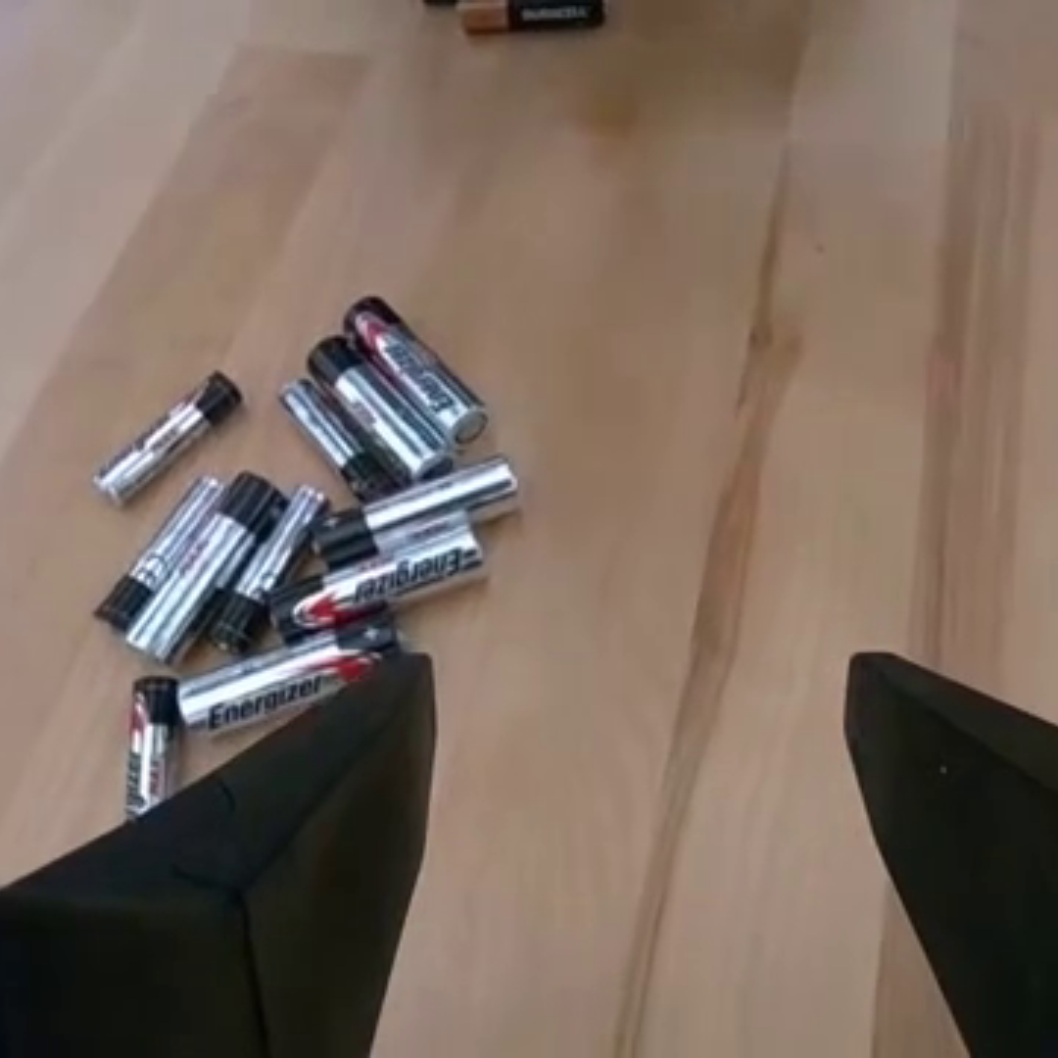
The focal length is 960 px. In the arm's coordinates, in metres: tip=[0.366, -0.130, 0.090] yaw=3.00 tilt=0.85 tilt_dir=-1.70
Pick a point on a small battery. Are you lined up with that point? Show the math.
Small battery: at (315, 665)
Spot straight below the gripper: (615, 866)
Error right in the image ≈ -0.066 m
Error up in the image ≈ 0.042 m
Image right, in the arm's axes = (cos(yaw), sin(yaw)) = (cos(3.00), sin(3.00)) = (-0.990, 0.141)
Image up, in the arm's axes = (-sin(yaw), cos(yaw)) = (-0.141, -0.990)
Move = error right × image right + error up × image up = -0.066 × (-0.990, 0.141) + 0.042 × (-0.141, -0.990) = (0.059, -0.051) m
Target = tip + move = (0.366, -0.130) + (0.059, -0.051) = (0.425, -0.181) m
Distance to move = √(0.059² + (-0.051)²) = 0.078 m
Lined up (within 0.02 m)? 0.078 ≥ 0.02, so no
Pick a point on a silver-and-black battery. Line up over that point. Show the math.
Silver-and-black battery: at (224, 545)
Spot straight below the gripper: (615, 866)
Error right in the image ≈ -0.090 m
Error up in the image ≈ 0.072 m
Image right, in the arm's axes = (cos(yaw), sin(yaw)) = (cos(3.00), sin(3.00)) = (-0.990, 0.141)
Image up, in the arm's axes = (-sin(yaw), cos(yaw)) = (-0.141, -0.990)
Move = error right × image right + error up × image up = -0.090 × (-0.990, 0.141) + 0.072 × (-0.141, -0.990) = (0.079, -0.084) m
Target = tip + move = (0.366, -0.130) + (0.079, -0.084) = (0.445, -0.214) m
Distance to move = √(0.079² + (-0.084)²) = 0.115 m
Already lined up (within 0.02 m)? 0.115 ≥ 0.02, so no
